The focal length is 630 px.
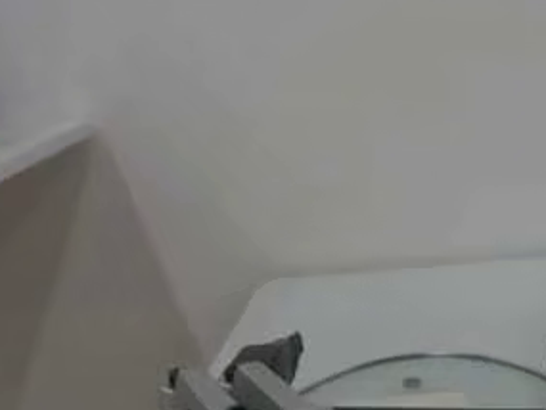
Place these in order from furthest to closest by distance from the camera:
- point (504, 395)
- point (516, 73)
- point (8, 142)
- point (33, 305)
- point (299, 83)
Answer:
point (33, 305), point (8, 142), point (299, 83), point (516, 73), point (504, 395)

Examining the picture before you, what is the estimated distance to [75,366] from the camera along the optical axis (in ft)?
2.88

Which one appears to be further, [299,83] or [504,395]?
[299,83]

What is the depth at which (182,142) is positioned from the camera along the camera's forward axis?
28.50 inches

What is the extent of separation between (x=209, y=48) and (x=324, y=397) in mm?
374

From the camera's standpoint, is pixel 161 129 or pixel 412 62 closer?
pixel 412 62

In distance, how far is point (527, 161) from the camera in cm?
61.1

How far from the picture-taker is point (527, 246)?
63.8 centimetres

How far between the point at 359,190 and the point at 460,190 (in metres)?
0.11

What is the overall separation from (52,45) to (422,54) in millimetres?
396

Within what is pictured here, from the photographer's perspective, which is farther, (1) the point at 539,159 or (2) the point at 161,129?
(2) the point at 161,129

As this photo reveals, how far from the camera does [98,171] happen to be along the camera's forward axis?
76.8 centimetres

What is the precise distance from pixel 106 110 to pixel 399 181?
1.082 feet

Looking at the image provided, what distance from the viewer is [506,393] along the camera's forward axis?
45.2cm

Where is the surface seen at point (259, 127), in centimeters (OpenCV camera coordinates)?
(-1.1, -8.3, 69.0)

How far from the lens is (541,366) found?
18.53 inches

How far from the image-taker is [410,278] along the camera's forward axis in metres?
0.66

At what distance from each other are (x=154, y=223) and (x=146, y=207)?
0.02 meters

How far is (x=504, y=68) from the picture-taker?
59.0 cm

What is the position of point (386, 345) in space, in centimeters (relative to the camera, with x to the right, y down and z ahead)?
(10.0, 12.4, 55.1)

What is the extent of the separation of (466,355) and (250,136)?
13.00 inches

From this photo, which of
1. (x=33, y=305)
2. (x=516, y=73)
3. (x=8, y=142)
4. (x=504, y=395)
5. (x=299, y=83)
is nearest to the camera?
(x=504, y=395)

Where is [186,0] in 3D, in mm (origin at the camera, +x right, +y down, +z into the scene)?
(-84, -207, 670)
